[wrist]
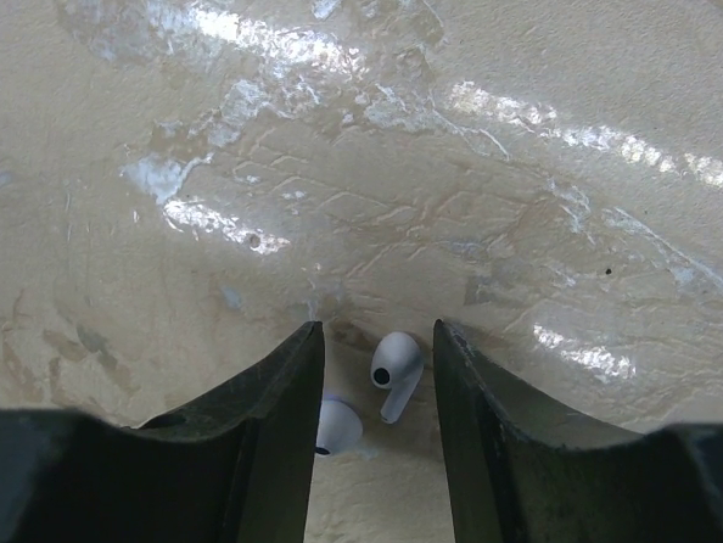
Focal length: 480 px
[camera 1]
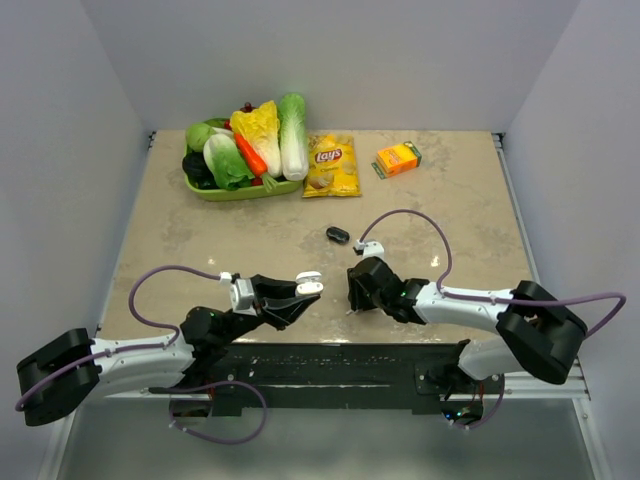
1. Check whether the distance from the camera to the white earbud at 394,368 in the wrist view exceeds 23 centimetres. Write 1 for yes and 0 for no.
0
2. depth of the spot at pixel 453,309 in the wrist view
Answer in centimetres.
roughly 14.9 centimetres
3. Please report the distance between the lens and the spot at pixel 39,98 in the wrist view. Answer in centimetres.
roughly 16.8 centimetres
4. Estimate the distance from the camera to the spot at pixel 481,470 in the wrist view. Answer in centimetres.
roughly 7.3 centimetres
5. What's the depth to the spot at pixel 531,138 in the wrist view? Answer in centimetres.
roughly 13.4 centimetres
